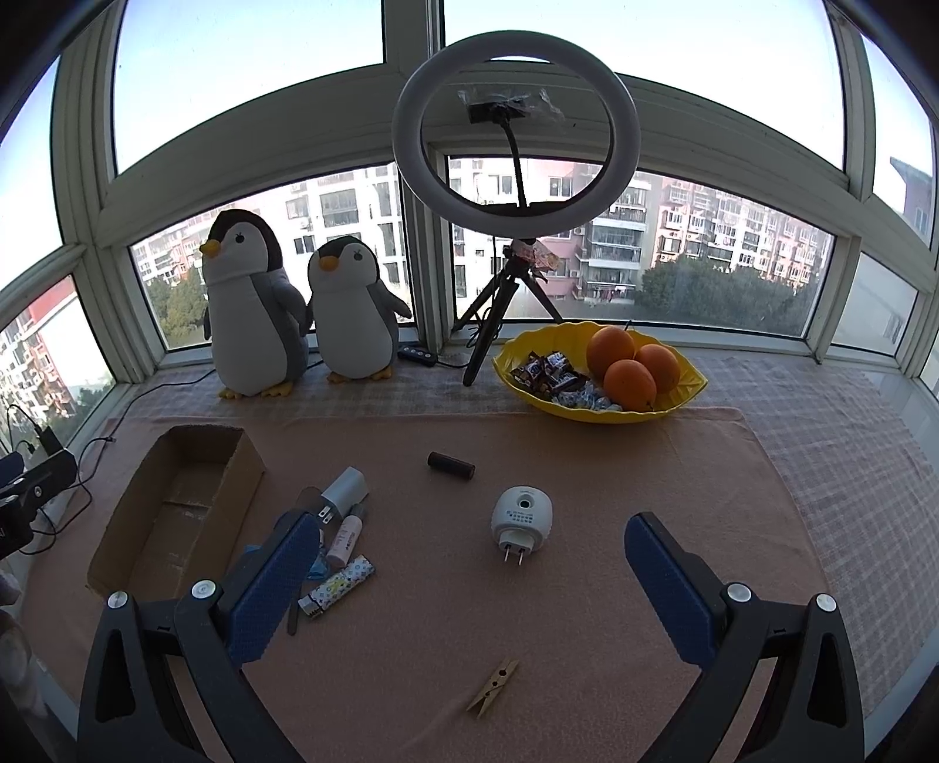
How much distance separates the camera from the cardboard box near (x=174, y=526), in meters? About 0.322 m.
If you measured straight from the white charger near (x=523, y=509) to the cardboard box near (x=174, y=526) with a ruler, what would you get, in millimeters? About 422 mm.
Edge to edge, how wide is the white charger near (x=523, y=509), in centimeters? About 5.2 cm.
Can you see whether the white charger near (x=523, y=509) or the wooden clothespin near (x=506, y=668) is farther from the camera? The white charger.
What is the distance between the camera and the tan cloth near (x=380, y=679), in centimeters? About 22.7 cm.
